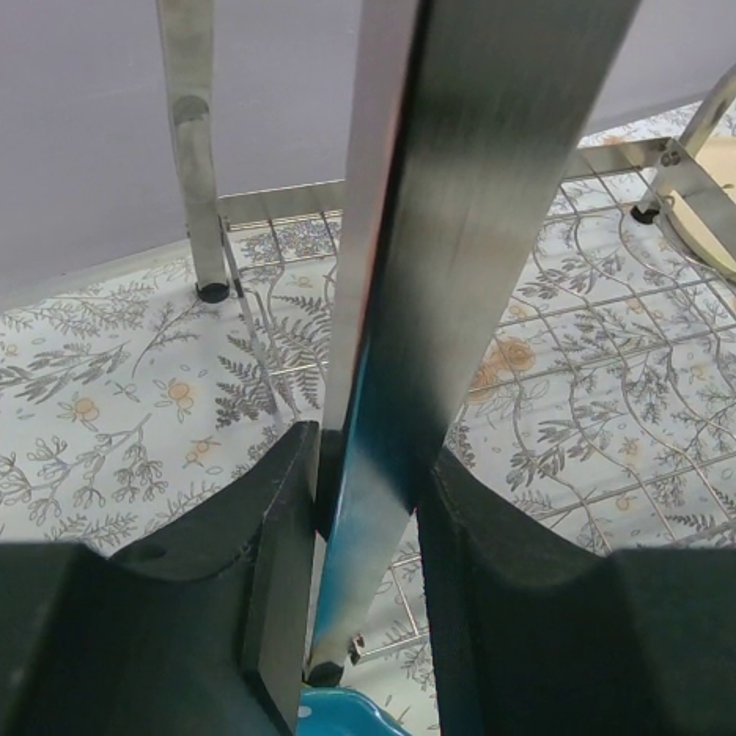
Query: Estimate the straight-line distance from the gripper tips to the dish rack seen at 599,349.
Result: About 35.2 cm.
